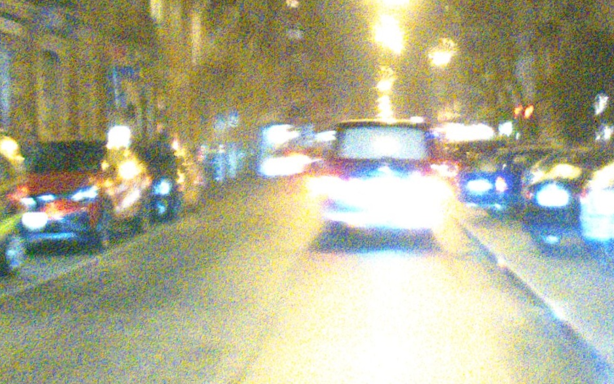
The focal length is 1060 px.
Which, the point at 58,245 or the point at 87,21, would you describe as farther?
the point at 87,21

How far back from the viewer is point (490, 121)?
77.2 metres

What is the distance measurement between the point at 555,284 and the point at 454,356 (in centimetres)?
453

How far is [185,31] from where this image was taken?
146 feet

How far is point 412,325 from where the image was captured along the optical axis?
9316 millimetres

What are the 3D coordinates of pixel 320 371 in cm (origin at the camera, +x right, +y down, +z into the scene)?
(10, 118, 740)

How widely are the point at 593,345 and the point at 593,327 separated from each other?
0.88 meters

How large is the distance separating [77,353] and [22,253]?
179 inches

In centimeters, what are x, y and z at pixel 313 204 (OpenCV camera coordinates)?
(12, 19, 1682)

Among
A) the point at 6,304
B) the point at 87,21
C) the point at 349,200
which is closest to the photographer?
the point at 6,304

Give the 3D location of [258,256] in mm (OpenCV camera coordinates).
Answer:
(-678, 873, 15420)

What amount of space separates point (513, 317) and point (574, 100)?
36.4m

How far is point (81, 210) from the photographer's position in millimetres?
15141

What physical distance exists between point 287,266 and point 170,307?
3.13 metres

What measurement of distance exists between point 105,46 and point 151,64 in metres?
5.07

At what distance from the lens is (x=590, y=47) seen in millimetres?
44630

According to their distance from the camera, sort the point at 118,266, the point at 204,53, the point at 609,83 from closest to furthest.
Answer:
the point at 118,266
the point at 609,83
the point at 204,53

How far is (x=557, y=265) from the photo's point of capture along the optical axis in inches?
534

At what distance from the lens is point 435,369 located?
7.55 meters

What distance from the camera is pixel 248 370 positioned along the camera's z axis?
7371mm

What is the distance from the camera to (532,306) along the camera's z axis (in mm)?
10552

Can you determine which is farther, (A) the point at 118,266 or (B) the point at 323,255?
(B) the point at 323,255

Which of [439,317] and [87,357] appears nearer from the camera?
[87,357]
